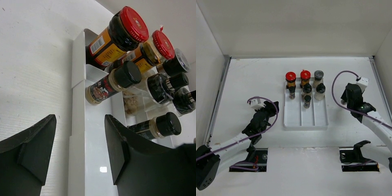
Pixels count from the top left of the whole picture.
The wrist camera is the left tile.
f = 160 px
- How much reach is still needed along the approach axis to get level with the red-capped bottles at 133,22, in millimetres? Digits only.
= 174
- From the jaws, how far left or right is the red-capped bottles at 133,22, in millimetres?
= right: 83
